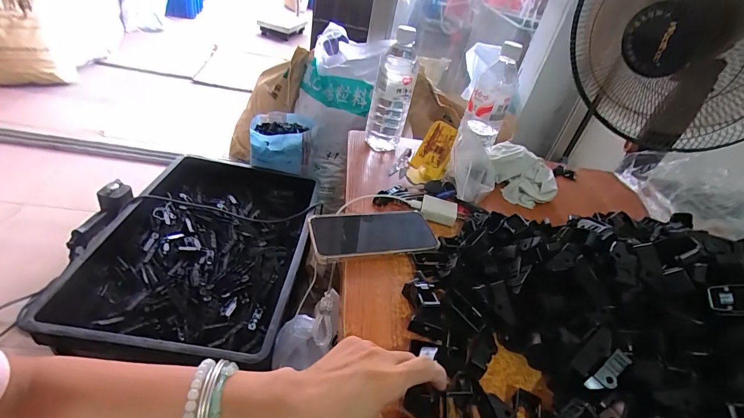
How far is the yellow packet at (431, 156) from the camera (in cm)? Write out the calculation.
Edge pixels: (443, 121), (420, 184)
Physical size ≈ 11.2 cm
Size in the image = √((443 − 420)² + (184 − 121)²) = 67 px
Focal length ≈ 370 px
Depth = focal length × physical size ÷ size in the image = 370 × 11.2 ÷ 67 = 61.9 cm
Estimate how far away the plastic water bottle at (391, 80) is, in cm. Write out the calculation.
Edge pixels: (409, 26), (378, 152)
Physical size ≈ 22.7 cm
Size in the image = √((409 − 378)² + (152 − 26)²) = 130 px
Depth = focal length × physical size ÷ size in the image = 370 × 22.7 ÷ 130 = 64.6 cm
